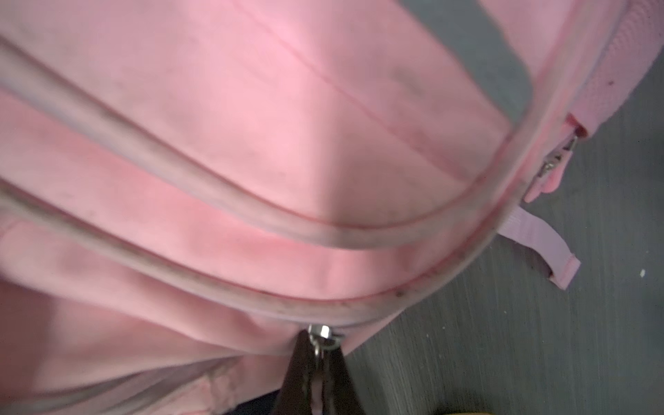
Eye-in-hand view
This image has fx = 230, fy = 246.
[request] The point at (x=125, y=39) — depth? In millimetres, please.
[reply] approximately 48 mm
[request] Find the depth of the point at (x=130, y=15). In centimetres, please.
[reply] approximately 4.8 cm
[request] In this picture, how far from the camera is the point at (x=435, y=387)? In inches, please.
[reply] approximately 7.1 in
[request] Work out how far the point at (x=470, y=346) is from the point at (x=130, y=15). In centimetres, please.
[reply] approximately 24.9 cm
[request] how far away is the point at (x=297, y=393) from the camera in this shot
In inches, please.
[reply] approximately 2.6 in
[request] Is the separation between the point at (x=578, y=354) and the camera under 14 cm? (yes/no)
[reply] no
